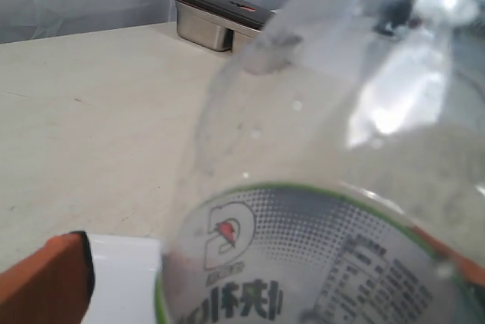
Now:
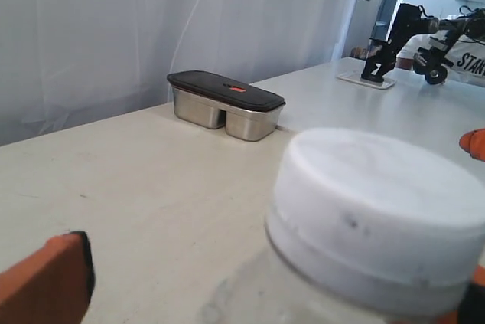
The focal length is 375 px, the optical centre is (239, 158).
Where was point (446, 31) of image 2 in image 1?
out of view
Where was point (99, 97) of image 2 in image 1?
[96, 7]
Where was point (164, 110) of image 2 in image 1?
[166, 28]
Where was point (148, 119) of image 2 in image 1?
[149, 35]
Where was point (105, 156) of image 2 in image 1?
[102, 66]
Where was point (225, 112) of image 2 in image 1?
[232, 31]
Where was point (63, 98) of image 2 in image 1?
[57, 2]
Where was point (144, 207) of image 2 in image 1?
[144, 117]
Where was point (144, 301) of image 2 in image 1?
[145, 202]
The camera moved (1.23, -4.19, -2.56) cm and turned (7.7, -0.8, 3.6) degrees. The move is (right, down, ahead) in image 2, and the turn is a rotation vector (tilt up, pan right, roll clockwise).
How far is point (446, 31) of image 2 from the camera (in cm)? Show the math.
Match in image 1: out of view, so can't triangulate
Depth ≈ 124.5 cm
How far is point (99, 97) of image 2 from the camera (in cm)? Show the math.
Match in image 1: (96, 7)
Lens distortion: small
Without the rotation = (96, 7) rotated by (-7.7, 0.8, -3.6) degrees = (101, 72)
Disparity in y = 72 − 97 = -25 px
Pixels from centre = 72 − 158 = -86 px
Depth = (focal length × move down − pixels from centre × move ahead) / disparity = (375 × (-4.19) − (-86) × (-2.56)) / (-25) = (-1571.25 − 220.16) / (-25) = -1791.41 / (-25) = 71.7 cm
